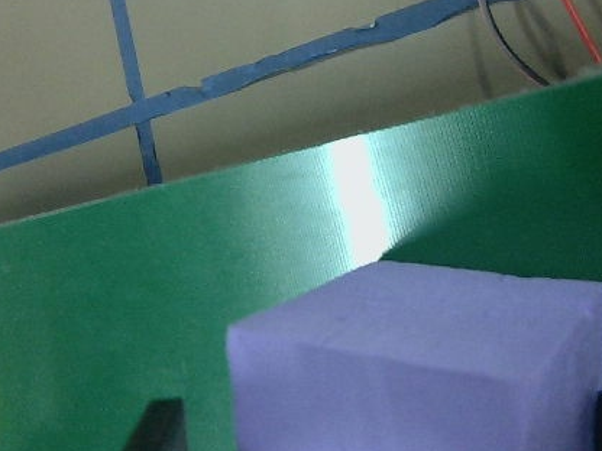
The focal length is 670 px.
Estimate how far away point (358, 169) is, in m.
0.178
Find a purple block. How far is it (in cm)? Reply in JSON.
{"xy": [407, 388], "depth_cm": 11.7}
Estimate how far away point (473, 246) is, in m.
0.164
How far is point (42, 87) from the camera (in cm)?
35.1
